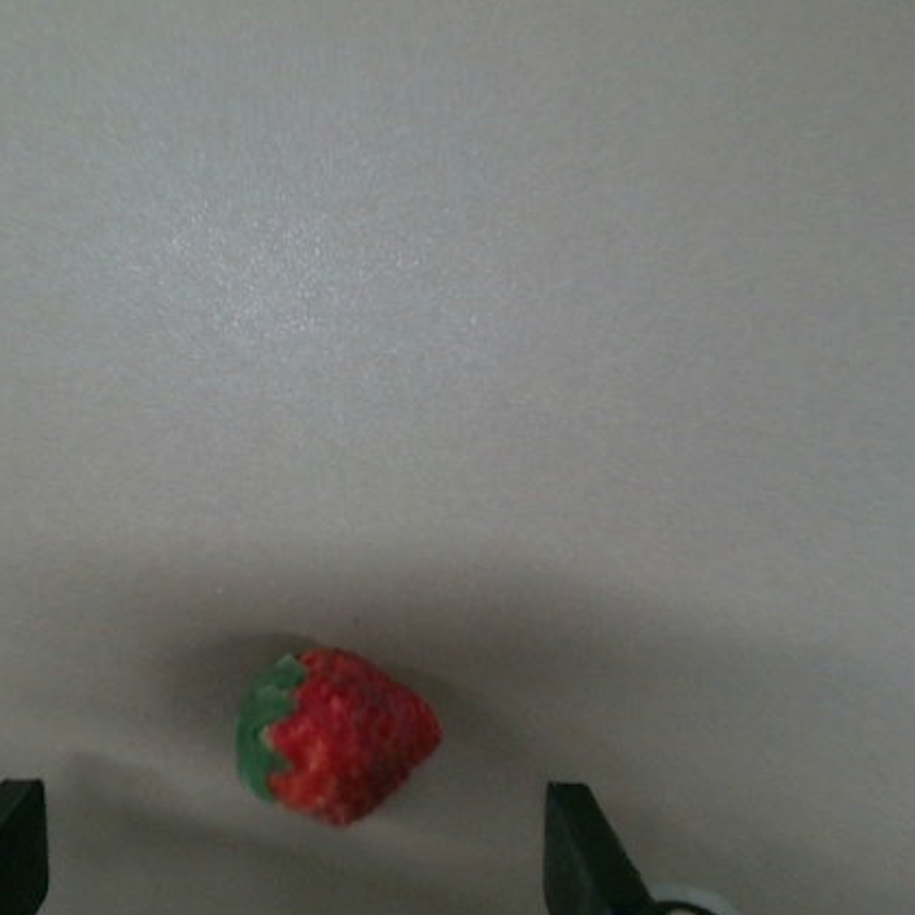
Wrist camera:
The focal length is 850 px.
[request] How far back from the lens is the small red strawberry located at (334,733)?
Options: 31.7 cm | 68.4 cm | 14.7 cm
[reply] 14.7 cm
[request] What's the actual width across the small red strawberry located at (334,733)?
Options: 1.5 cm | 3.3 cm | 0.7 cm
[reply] 3.3 cm
